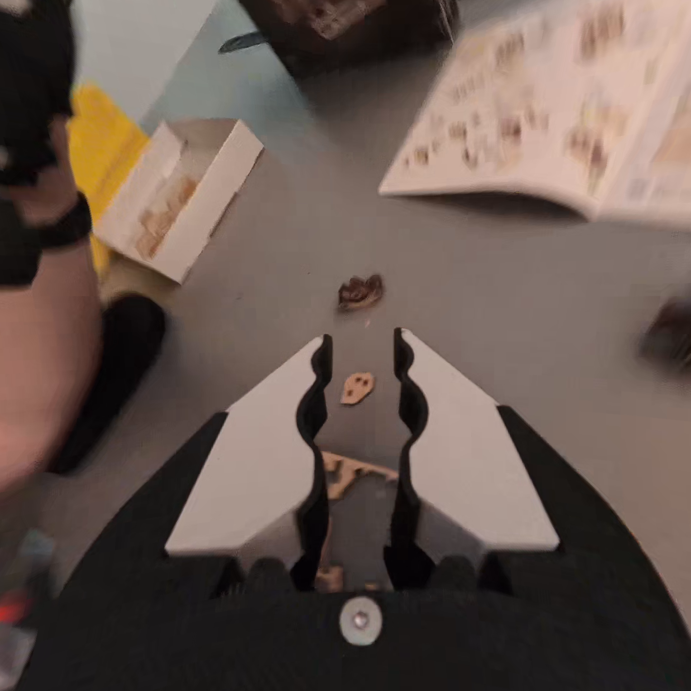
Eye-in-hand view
camera depth of the open booklet at <591, 120> (mm): 188
camera distance difference the yellow sheet at <102, 144> vs the grey table at <520, 379> (mm): 283
pixel <407, 44>-to-white open box at <214, 195> depth gap (mm): 69
which nearer pixel <627, 68> or pixel <305, 187>: pixel <627, 68>
